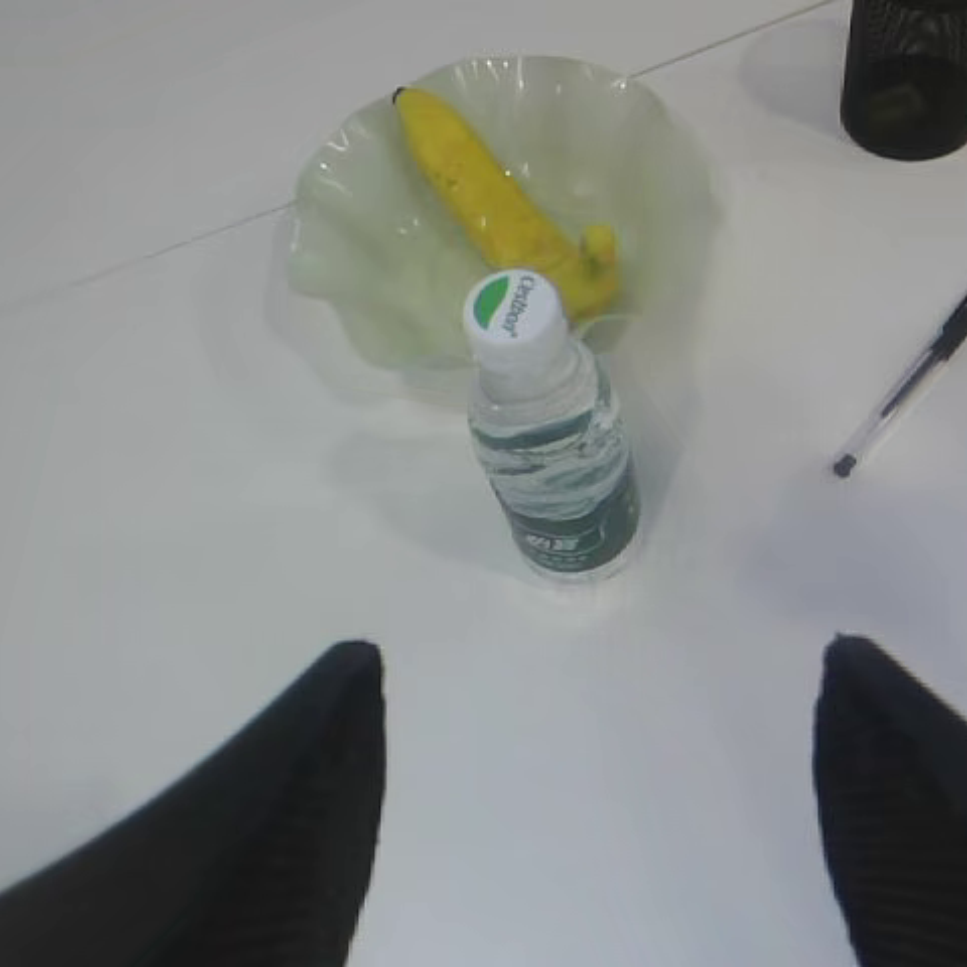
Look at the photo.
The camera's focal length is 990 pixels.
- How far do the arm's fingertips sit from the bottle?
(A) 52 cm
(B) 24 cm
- B
